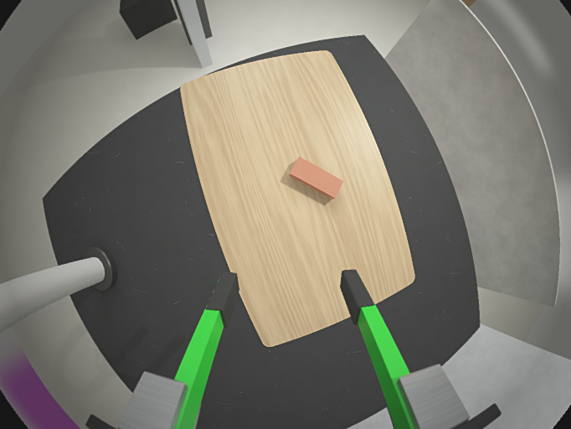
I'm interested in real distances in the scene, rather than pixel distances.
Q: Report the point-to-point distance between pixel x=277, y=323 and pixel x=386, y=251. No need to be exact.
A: about 241 mm
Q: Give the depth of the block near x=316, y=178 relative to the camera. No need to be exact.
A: about 340 mm
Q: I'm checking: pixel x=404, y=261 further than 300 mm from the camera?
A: yep
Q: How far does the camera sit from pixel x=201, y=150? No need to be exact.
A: about 341 mm
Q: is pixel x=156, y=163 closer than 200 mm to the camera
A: nope
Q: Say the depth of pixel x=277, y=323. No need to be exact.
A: about 346 mm
